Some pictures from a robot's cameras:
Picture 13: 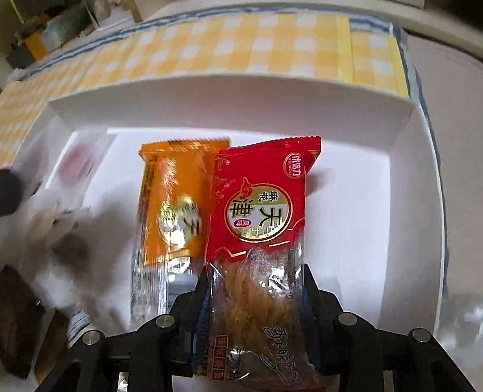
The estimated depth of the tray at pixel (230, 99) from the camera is 0.149 m.
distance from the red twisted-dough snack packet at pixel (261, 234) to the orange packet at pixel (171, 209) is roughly 0.050 m
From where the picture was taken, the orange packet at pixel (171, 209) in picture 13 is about 0.126 m away.
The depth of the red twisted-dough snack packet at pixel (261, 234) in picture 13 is 0.104 m.
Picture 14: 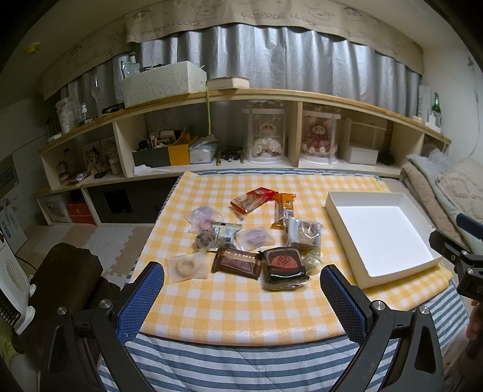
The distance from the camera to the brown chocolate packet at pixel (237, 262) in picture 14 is 0.333 m.
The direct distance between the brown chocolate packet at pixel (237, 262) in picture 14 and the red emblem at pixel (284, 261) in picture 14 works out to 0.082 m.
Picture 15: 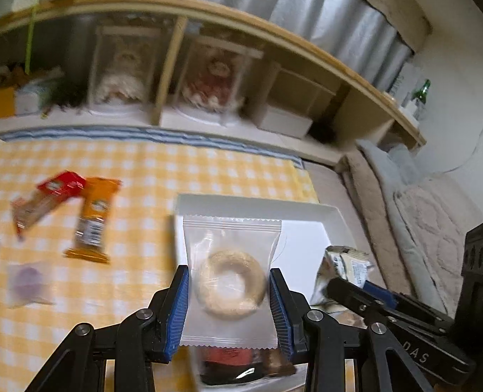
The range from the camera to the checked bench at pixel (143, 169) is 0.334 m.
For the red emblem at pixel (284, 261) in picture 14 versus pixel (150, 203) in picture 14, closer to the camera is the red emblem at pixel (284, 261) in picture 14.
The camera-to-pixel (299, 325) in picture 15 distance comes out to 0.068 m.
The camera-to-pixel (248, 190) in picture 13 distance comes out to 0.113 m.
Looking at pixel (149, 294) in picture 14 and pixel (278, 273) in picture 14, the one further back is pixel (278, 273) in picture 14.
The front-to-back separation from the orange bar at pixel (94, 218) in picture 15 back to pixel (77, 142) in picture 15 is 0.082 m.
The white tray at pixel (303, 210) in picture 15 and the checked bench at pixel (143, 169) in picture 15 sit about 0.280 m from each other.
